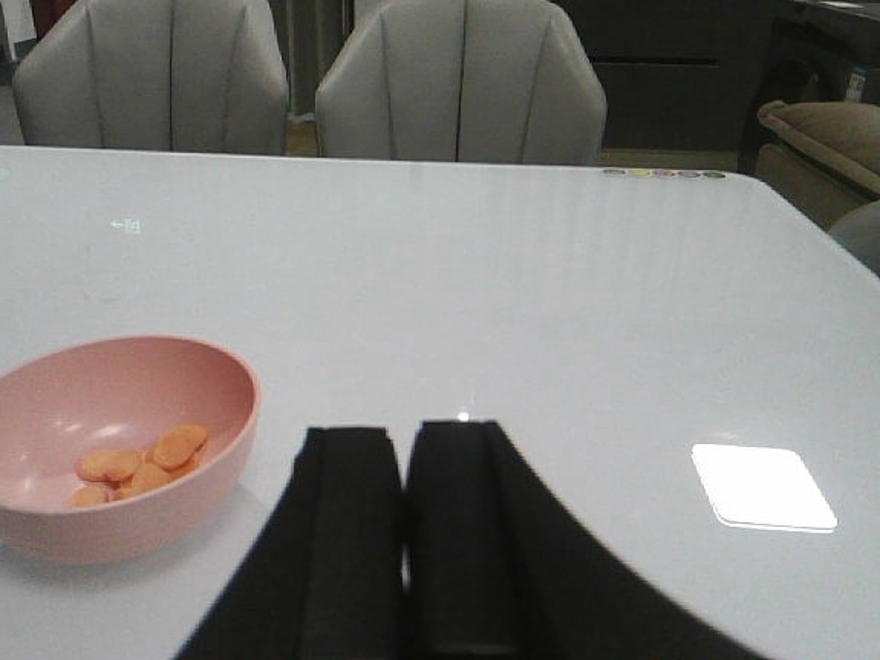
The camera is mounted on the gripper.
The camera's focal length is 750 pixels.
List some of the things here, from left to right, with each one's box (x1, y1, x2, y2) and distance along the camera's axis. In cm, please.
1. orange carrot slice: [70, 485, 110, 507], 35.9 cm
2. orange carrot slice: [77, 450, 141, 482], 36.9 cm
3. orange carrot slice: [129, 462, 173, 492], 35.3 cm
4. brown cushion: [758, 101, 880, 194], 127.3 cm
5. gray upholstered chair: [828, 201, 880, 274], 67.9 cm

